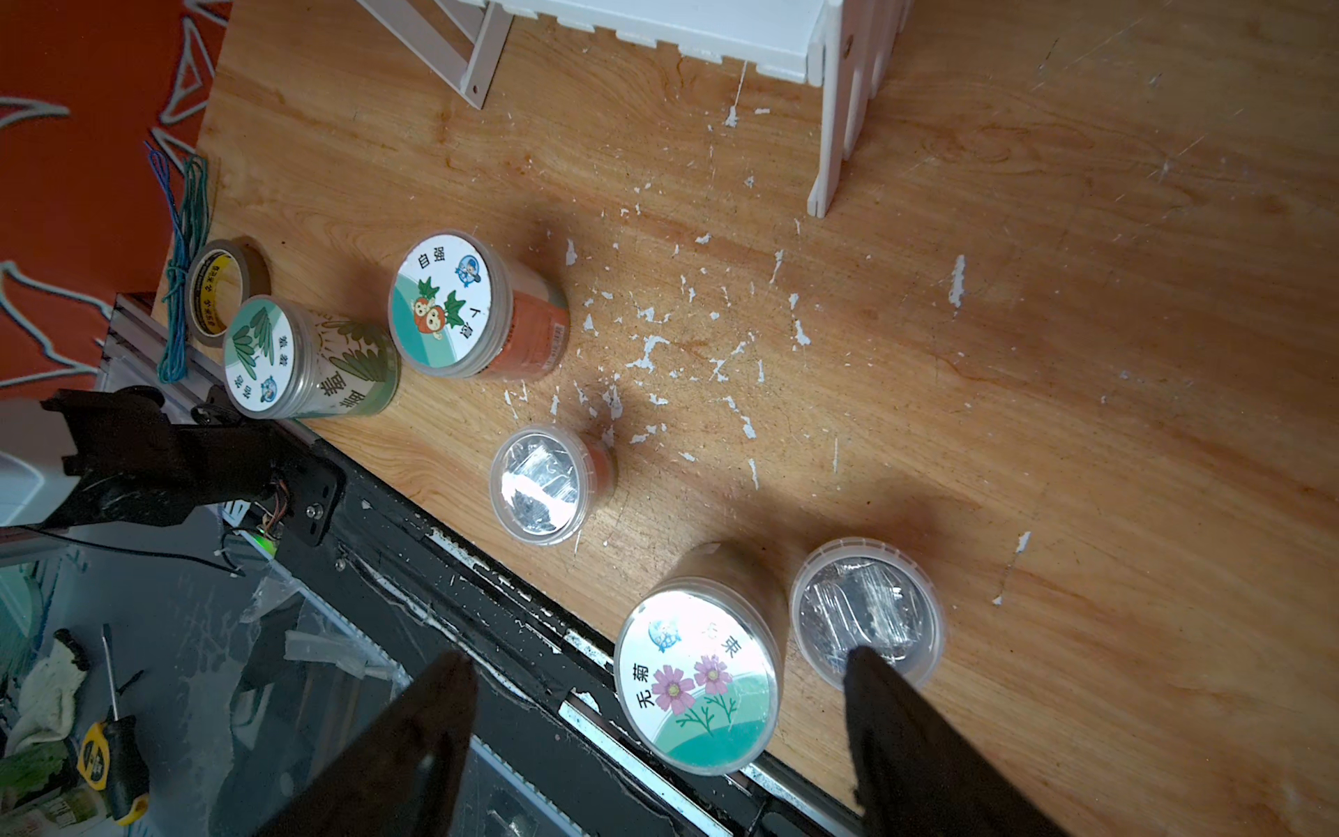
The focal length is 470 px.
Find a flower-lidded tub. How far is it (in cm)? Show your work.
Position in the image: (699, 652)
Endpoints: (616, 648), (782, 666)
Span in the image = √((782 − 616)² + (666 − 648)²) = 167 px
Actual span ≈ 8.2 cm
Depth = focal length × actual span ÷ span in the image = 470 × 8.2 ÷ 167 = 23.1 cm
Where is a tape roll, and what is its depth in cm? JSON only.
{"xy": [230, 274], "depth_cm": 47.6}
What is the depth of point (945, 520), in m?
0.270
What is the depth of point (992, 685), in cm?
26.1
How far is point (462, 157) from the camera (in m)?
0.388
